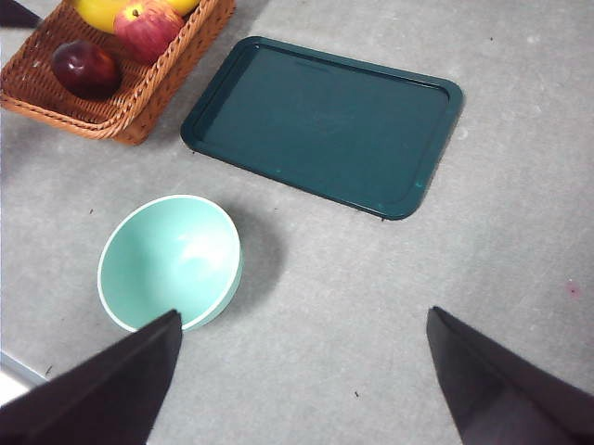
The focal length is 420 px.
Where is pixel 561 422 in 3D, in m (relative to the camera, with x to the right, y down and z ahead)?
(0.042, 0.033, 0.068)

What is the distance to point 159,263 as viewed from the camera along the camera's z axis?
0.390 meters

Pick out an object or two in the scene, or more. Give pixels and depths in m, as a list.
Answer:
- teal bowl [172, 260]: 0.399 m
- dark green tray [325, 121]: 0.436 m
- bench [371, 324]: 0.347 m

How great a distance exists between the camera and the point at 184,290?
0.385 m

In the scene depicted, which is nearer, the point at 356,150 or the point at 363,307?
the point at 363,307

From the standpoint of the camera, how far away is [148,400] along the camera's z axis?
0.102 meters

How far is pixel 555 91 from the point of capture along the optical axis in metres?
0.409

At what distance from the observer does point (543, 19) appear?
0.447 metres

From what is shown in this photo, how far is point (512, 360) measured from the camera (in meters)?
0.090

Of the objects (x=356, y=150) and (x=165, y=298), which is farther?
(x=356, y=150)

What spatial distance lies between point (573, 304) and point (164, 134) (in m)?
0.425

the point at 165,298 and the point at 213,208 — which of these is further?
the point at 165,298

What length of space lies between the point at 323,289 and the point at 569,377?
0.195m

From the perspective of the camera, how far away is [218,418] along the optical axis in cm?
33.6

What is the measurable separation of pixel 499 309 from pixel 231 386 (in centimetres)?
22.5

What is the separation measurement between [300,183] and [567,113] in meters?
0.261

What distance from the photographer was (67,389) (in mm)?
79

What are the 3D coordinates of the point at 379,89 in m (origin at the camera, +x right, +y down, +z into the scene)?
(0.079, -0.139, 0.442)
